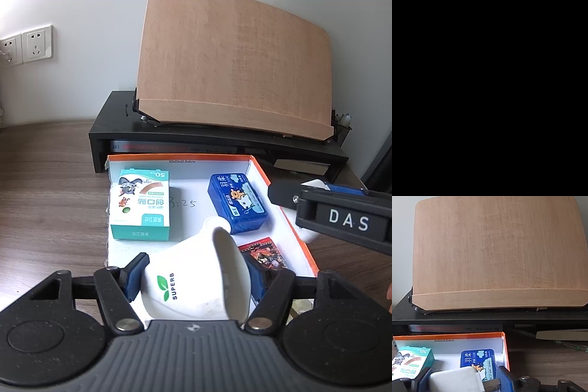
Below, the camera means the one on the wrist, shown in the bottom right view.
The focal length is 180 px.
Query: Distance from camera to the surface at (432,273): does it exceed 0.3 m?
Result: Yep.
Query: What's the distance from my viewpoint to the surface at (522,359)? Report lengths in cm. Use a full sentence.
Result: The surface at (522,359) sits 32.7 cm from the camera.
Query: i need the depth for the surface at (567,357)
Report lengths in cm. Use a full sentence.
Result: The surface at (567,357) is at a depth of 32.0 cm.
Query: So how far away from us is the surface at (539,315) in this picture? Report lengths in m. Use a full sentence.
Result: Relative to the camera, the surface at (539,315) sits at a depth of 0.325 m.
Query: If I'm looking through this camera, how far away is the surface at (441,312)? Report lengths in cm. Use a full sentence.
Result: The surface at (441,312) is at a depth of 34.9 cm.
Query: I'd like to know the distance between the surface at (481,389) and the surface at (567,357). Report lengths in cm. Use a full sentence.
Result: Between the surface at (481,389) and the surface at (567,357), the distance is 27.9 cm.
